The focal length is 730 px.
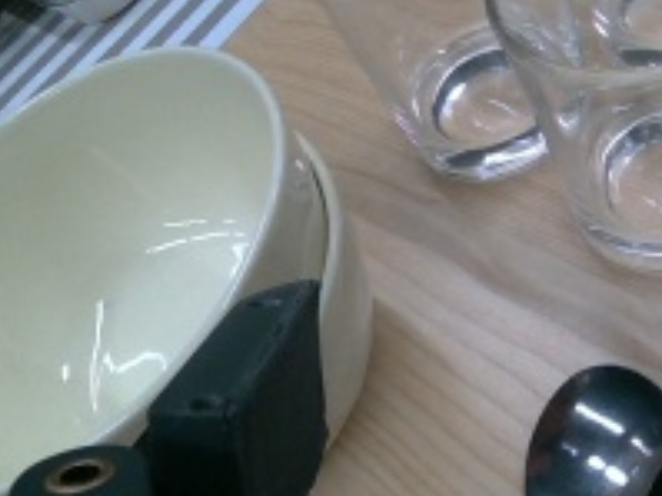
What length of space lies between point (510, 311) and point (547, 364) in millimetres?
22

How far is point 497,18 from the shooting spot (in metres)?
0.160

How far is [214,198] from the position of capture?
0.224m

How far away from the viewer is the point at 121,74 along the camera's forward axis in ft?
0.693

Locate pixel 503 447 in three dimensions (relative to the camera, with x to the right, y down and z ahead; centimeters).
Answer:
(4.8, 5.5, 19.2)

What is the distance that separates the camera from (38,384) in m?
0.220

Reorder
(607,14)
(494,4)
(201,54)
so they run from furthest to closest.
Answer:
1. (607,14)
2. (201,54)
3. (494,4)

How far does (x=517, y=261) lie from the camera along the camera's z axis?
0.222m

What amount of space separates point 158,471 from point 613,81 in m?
0.110

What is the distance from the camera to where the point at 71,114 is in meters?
0.218

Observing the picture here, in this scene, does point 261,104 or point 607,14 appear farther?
point 607,14

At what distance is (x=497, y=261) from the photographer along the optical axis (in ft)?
0.738

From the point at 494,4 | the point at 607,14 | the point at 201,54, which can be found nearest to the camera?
the point at 494,4

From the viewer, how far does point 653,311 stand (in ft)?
0.630

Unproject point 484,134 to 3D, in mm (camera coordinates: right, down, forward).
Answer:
(50, -37, 233)

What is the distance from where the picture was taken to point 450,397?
20.8cm

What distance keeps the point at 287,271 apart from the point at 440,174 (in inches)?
4.42

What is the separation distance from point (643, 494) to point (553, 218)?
0.096 meters

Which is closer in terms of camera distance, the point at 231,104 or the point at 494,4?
the point at 494,4

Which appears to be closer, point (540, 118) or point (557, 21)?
point (540, 118)

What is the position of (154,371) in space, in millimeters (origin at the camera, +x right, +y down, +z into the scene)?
(-50, 36, 221)

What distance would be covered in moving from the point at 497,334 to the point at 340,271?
0.064m
